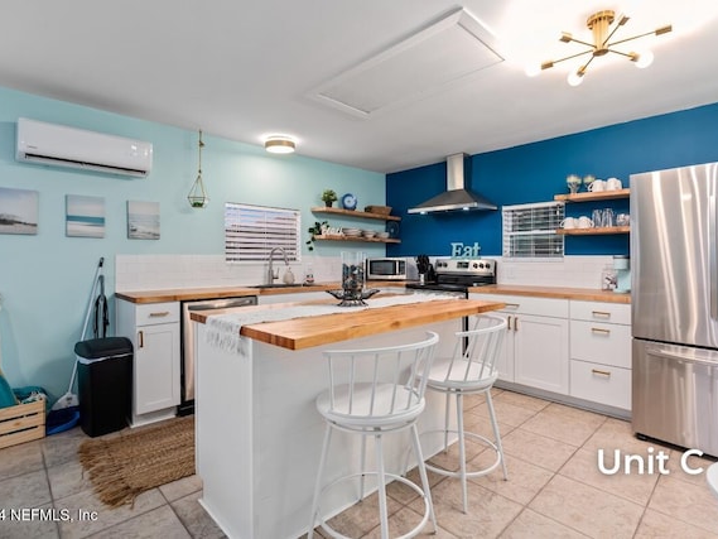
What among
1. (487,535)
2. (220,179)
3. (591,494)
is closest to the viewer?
(487,535)

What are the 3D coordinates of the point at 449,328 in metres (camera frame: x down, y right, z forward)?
(0.38, 0.58, 2.47)

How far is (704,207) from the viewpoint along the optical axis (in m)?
2.37

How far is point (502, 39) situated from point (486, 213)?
8.50 feet

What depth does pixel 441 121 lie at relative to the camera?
3500mm

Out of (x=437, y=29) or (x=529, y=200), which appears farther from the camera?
(x=529, y=200)

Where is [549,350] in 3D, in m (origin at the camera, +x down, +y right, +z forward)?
(0.70, 1.65, 3.34)

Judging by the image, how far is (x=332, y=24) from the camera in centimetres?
204

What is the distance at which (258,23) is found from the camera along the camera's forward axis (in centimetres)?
203

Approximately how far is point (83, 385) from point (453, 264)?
11.9 feet

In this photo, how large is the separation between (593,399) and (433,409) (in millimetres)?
1554

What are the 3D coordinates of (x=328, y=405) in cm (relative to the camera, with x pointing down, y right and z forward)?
(55, -12, 156)

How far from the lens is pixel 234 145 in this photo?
4.05 meters

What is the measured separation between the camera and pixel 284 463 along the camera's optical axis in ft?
5.49

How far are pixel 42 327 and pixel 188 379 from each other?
3.77 ft

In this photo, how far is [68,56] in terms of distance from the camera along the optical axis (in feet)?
7.77

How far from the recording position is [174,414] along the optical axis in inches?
123

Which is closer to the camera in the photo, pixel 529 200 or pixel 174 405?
pixel 174 405

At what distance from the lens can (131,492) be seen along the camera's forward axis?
205 centimetres

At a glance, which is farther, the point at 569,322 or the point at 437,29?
the point at 569,322

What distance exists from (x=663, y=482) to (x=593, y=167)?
107 inches

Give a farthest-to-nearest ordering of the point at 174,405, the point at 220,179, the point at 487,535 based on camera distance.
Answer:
the point at 220,179
the point at 174,405
the point at 487,535

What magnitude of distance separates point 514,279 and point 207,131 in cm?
355
